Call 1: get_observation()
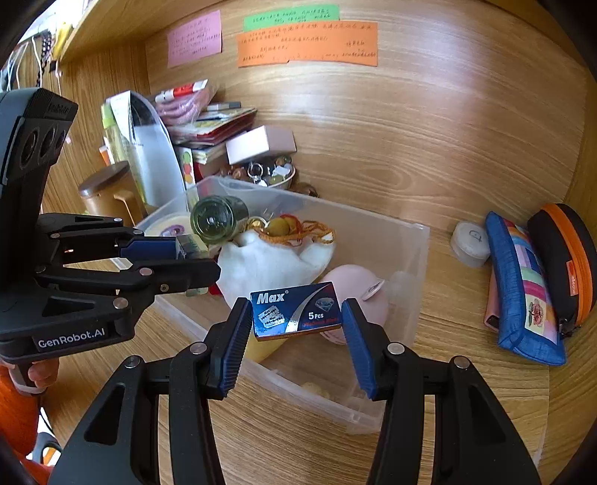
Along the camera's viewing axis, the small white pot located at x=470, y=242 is 23.9 cm out.
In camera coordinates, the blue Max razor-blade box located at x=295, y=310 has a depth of 12.1 cm.
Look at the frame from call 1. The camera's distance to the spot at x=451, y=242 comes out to 27.1 cm.
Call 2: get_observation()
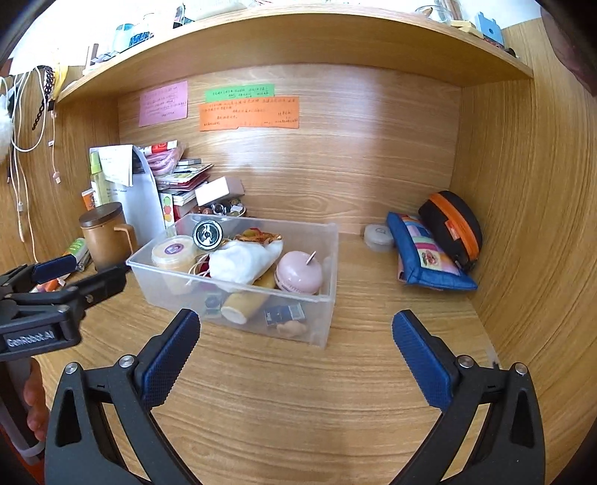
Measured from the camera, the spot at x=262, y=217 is 49.2 cm away.
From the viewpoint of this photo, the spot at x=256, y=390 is 19.2 cm away.
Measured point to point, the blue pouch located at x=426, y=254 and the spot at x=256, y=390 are 28.3 cm apart.
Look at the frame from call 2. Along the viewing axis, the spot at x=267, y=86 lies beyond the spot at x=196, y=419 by 20.2 cm.
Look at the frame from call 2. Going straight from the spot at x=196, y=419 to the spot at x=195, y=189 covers 38.9 cm.
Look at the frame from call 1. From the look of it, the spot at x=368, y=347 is 7.9 cm from the camera.
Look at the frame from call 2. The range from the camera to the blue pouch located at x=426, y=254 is 29.8 cm.
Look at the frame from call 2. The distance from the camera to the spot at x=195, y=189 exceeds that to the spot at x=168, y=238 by 9.5 cm.
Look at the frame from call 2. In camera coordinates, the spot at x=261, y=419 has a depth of 16.4 cm.
